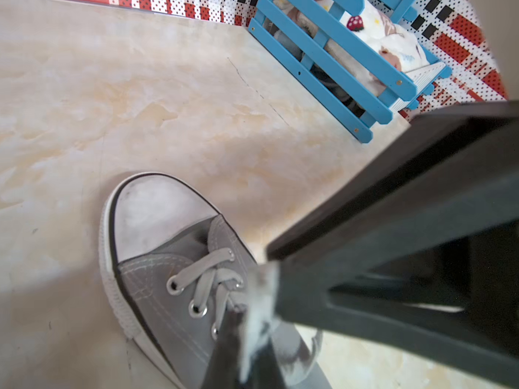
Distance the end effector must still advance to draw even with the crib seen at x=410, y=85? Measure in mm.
286 mm
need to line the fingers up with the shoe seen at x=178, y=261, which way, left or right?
Left
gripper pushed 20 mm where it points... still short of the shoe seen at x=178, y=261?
Yes
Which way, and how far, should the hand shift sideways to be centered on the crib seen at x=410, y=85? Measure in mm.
Right by 224 mm
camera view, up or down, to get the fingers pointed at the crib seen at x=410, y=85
Up
